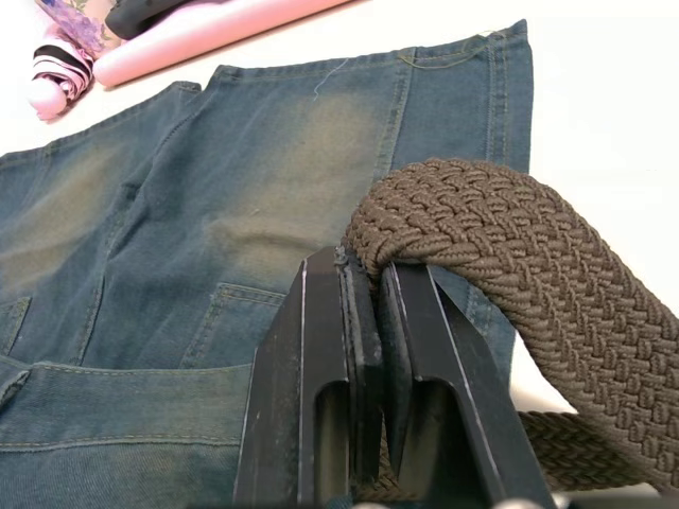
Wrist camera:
Of the spot at x=254, y=316 and the braided belt at x=510, y=255, the lower depth value goes to the braided belt at x=510, y=255.
Taking the spot at x=134, y=449 as the reference, the spot at x=109, y=240 is farther away by 13 centimeters.
Comparing the spot at x=72, y=349 with the spot at x=642, y=300, the nearer to the camera is the spot at x=642, y=300.
Relative to the camera, the spot at x=614, y=222 sits at a depth of 18 centimeters.
In this image, the depth of the spot at x=192, y=400 is roughly 20 centimeters.
